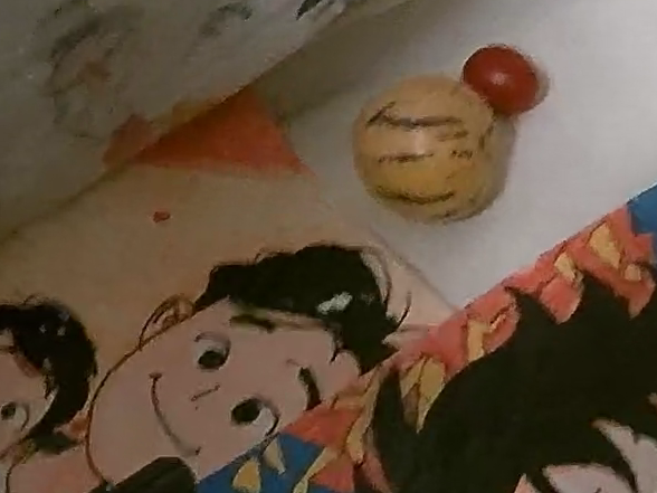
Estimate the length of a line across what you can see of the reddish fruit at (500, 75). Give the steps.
True span ≈ 3.3 cm
Edge pixels: (476, 52), (533, 105)
Span in pixels = √((533 - 476)² + (105 - 52)²) = 78 px
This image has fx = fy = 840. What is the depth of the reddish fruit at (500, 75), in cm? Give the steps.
Distance from the camera = focal length · true span / span in pixels = 840 · 3.3 / 78 = 35.5 cm
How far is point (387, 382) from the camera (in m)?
0.269
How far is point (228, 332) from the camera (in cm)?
29.5
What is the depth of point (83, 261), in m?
0.323
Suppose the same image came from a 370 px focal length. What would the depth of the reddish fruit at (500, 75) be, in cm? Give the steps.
Distance from the camera = focal length · true span / span in pixels = 370 · 3.3 / 78 = 15.7 cm
